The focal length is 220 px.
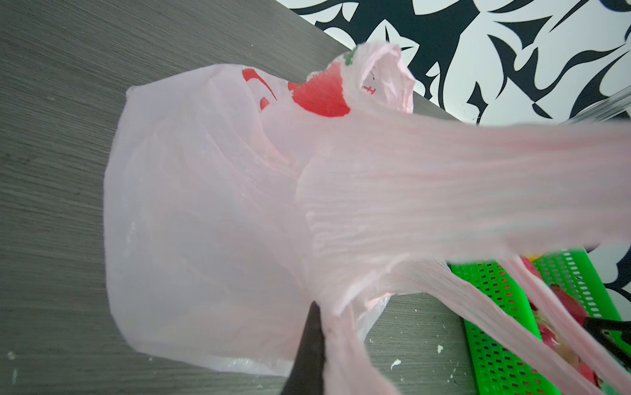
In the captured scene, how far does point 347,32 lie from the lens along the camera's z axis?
0.508 meters

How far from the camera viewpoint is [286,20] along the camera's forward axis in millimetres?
423

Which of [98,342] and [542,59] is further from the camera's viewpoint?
[542,59]

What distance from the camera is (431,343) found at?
275 mm

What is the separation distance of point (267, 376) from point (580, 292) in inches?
19.21

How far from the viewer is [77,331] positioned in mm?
146

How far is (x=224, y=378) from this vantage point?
0.171 metres

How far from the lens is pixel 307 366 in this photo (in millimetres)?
61

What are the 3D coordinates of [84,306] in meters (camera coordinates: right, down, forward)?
(-0.163, 0.075, 0.152)

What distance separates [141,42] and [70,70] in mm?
78

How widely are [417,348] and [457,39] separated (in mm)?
611

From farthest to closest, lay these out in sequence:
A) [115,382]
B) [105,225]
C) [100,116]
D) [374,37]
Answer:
[374,37]
[100,116]
[105,225]
[115,382]

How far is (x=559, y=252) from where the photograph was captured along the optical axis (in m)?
0.386

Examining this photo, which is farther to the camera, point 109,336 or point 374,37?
point 374,37

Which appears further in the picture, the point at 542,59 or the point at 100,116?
the point at 542,59

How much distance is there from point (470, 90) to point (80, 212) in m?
0.814

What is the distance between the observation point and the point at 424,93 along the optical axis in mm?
640

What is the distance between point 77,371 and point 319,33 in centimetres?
54.5

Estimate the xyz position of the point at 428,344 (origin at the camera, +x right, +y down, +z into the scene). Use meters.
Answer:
(0.133, 0.178, 0.272)

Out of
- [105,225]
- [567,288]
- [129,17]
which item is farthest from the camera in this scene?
[567,288]

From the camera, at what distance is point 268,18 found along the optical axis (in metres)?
0.396

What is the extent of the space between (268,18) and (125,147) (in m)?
0.330

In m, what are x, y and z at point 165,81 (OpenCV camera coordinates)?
(-0.173, -0.113, 0.245)
